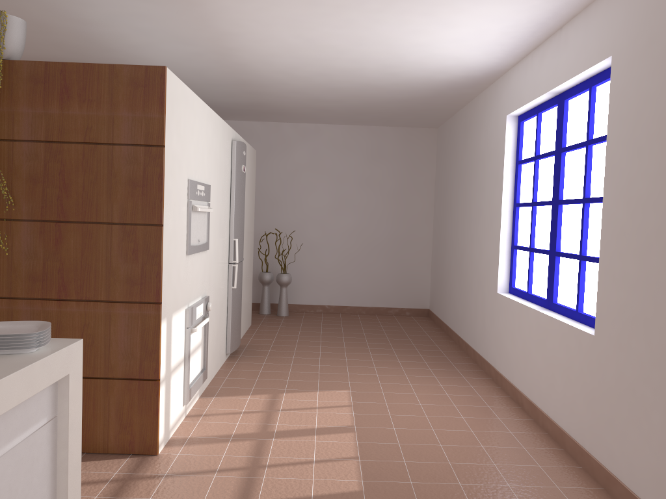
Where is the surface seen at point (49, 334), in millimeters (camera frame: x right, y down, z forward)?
(-961, 289, 1952)

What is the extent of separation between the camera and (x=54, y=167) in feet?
9.56

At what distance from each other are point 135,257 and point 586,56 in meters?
2.67

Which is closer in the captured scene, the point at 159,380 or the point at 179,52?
the point at 159,380

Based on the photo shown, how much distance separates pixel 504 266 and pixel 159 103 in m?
3.02

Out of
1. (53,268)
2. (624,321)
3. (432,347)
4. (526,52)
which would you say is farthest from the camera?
(432,347)

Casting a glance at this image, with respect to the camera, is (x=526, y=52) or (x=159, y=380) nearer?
(x=159, y=380)

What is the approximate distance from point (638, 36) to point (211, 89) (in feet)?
13.4

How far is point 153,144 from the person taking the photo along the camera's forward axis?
2910 mm

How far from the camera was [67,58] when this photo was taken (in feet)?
15.6

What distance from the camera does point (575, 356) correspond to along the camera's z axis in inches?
126

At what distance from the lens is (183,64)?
4798 millimetres

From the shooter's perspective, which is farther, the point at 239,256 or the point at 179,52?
the point at 239,256

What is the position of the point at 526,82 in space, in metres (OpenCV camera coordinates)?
(1.40, -1.21, 4.18)

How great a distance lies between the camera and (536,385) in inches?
149

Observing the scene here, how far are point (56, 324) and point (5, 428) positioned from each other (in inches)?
54.3

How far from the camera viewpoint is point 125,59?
185 inches

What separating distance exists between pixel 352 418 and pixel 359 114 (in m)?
4.12

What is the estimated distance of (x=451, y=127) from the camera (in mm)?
6714

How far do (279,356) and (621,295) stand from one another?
3.19m

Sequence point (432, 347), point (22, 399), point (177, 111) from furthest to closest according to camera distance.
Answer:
point (432, 347), point (177, 111), point (22, 399)

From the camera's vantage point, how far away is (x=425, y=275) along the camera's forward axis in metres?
7.71

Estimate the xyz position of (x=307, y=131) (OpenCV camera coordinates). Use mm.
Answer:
(-338, -1552, 7585)
